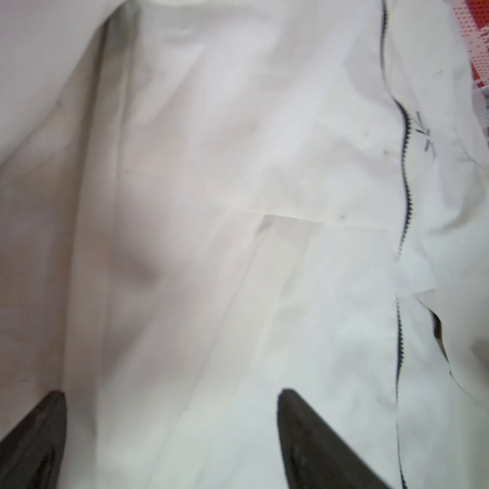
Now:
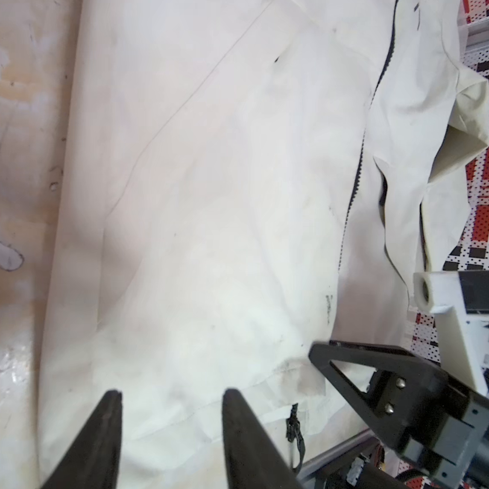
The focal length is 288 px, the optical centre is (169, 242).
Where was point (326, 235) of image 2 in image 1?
[379, 434]
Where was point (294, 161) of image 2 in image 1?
[324, 377]
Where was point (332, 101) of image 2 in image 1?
[355, 283]
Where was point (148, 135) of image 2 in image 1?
[148, 463]
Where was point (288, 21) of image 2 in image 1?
[290, 240]
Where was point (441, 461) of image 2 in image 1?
out of view
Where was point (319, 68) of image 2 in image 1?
[334, 260]
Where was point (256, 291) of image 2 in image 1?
out of view
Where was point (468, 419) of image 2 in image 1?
moved
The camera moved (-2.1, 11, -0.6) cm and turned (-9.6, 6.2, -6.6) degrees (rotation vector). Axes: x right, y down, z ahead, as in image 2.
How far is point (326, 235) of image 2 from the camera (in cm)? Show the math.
Same point in image 1: (379, 434)
Lens distortion: small, but non-square pixels can throw off triangulation
Depth by eye ≈ 24.0 cm
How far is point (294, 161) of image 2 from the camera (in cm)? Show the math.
Same point in image 1: (324, 377)
Lens distortion: small, but non-square pixels can throw off triangulation
Depth by eye ≈ 20.4 cm
